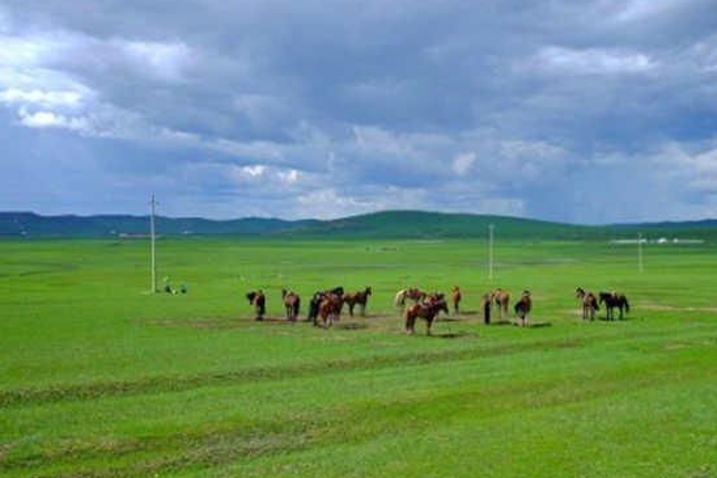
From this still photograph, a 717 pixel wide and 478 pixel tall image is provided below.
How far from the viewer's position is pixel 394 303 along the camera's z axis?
4983cm

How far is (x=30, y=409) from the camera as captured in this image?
1995 cm

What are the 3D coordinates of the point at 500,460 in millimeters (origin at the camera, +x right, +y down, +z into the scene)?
(2724, 4244, 15767)

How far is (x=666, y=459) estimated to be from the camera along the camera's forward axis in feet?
52.1

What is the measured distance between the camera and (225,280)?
7303 centimetres

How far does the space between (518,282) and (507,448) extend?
54267 mm

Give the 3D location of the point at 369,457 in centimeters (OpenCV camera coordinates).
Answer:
(22, 426, 1605)

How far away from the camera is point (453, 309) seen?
45.8 meters

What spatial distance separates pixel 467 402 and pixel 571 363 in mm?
7009

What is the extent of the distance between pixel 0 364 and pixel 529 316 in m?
25.6

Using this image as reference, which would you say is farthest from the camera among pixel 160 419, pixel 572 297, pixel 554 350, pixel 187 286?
pixel 187 286

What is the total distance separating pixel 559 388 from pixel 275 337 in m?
13.9

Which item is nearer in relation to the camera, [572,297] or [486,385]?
[486,385]

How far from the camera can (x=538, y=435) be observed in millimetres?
17704

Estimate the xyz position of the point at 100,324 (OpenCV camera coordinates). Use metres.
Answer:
(-11.68, 3.85, 37.43)

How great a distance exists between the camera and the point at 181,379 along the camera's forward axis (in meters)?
23.7

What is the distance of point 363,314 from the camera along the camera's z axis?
139 feet

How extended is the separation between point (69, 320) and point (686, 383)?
27273 millimetres

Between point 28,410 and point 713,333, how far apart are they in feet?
89.5

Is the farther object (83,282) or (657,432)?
(83,282)

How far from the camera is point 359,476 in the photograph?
1479 cm

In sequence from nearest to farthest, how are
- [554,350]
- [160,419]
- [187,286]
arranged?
[160,419] → [554,350] → [187,286]

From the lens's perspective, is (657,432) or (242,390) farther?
(242,390)
